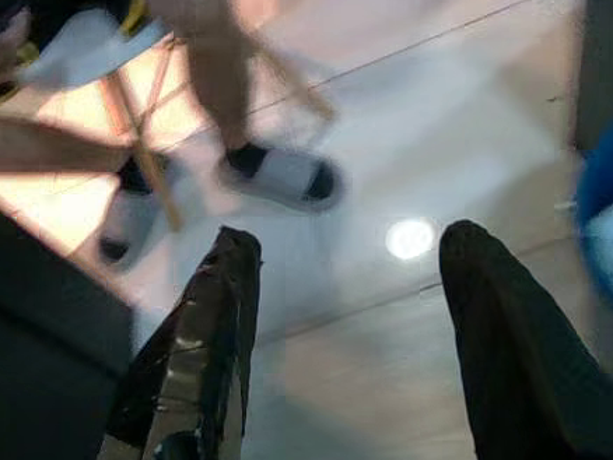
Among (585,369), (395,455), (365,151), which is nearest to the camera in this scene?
(585,369)

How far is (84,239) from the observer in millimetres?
1112

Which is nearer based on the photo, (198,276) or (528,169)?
(198,276)

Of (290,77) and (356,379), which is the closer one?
(356,379)

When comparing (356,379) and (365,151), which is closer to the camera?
(356,379)

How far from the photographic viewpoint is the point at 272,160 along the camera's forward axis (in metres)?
0.999

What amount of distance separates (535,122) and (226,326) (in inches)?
37.89

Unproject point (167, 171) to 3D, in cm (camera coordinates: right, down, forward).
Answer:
(-28.1, -11.9, 115.0)

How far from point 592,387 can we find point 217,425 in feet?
0.143

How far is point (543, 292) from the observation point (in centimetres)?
8.2

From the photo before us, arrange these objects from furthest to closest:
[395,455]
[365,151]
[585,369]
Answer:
[365,151] → [395,455] → [585,369]

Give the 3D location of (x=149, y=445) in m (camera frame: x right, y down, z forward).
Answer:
(-0.017, 0.023, 0.061)

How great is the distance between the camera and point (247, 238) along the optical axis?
0.322 ft

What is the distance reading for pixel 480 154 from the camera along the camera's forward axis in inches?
37.06

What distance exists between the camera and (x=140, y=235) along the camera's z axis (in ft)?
3.532

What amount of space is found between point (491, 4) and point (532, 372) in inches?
46.50

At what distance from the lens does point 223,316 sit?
0.250 feet

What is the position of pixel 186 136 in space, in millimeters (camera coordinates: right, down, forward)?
(-250, -196, 1185)

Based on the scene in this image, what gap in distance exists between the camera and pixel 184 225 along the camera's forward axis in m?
1.065

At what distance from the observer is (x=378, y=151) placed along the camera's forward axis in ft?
3.327

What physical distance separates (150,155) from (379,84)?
45.2 cm

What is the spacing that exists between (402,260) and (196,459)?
0.850 metres

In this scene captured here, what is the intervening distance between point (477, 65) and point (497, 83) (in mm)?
61
